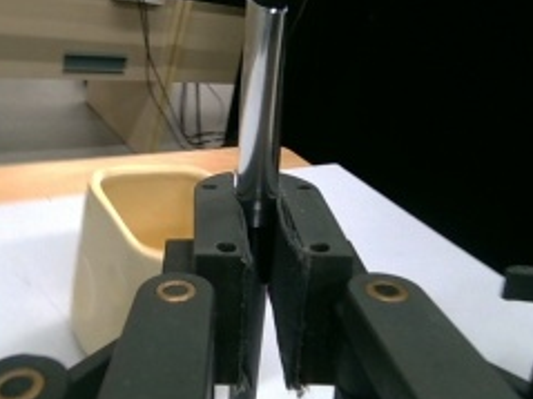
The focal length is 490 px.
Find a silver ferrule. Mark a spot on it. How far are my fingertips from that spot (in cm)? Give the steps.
Where the fingertips would meet: at (245, 219), depth ≈ 11.4 cm
Silver ferrule: at (259, 119), depth ≈ 9.0 cm
Ahead = object depth − fingertip depth = 9.0 − 11.4 = -2.4 cm
Right of the fingertips ≈ 0.1 cm
Down from the fingertips ≈ -2.0 cm
Distance = √(ahead² + right² + down²) = √((-2.4)² + 0.1² + (-2.0)²) = 3.1 cm
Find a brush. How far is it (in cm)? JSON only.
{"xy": [259, 154], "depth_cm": 9.3}
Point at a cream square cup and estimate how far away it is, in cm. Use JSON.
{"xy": [139, 195], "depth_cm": 29.2}
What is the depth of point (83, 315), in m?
0.280
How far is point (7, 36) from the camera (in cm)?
133.7
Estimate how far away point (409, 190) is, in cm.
129.1
